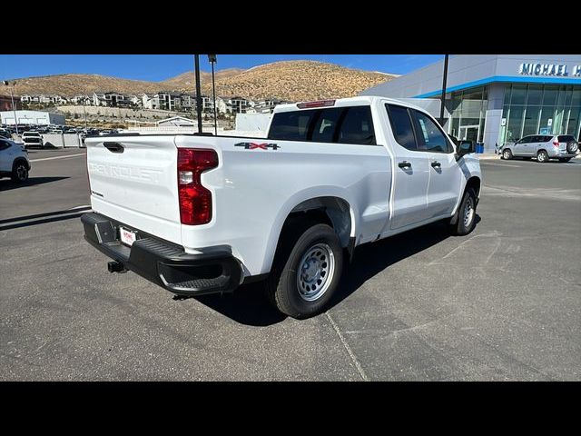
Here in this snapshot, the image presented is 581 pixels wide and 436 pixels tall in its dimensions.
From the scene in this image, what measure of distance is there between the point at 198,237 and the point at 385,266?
2.92 meters

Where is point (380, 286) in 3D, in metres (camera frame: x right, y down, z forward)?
(0.99, 0.75, 4.00)

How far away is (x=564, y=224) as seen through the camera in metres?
7.04

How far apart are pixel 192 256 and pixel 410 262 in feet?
10.9

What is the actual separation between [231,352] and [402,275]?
238 cm

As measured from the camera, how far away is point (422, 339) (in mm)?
2969

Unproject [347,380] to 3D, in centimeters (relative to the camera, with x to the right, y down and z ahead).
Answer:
(38, 109, 247)

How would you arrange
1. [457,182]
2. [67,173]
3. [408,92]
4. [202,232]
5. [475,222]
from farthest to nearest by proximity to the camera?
[408,92], [67,173], [475,222], [457,182], [202,232]

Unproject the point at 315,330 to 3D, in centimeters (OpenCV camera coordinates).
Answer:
(21, 95, 311)

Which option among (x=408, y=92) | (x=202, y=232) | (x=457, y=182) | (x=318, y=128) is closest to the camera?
(x=202, y=232)

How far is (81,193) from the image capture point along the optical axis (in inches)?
408

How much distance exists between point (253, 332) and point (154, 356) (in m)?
0.78

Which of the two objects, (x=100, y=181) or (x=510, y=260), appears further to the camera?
(x=510, y=260)

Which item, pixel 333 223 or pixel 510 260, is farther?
pixel 510 260

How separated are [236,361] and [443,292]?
2.38 meters

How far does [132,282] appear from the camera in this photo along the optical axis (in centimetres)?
403

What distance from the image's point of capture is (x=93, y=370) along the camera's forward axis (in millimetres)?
2537

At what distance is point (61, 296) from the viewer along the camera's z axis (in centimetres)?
369

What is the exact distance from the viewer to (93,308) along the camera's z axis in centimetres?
344

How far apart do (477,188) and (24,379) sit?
6.48 metres

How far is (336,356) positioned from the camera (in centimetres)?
273

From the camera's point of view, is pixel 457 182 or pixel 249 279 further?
pixel 457 182

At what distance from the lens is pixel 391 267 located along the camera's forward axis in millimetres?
4602
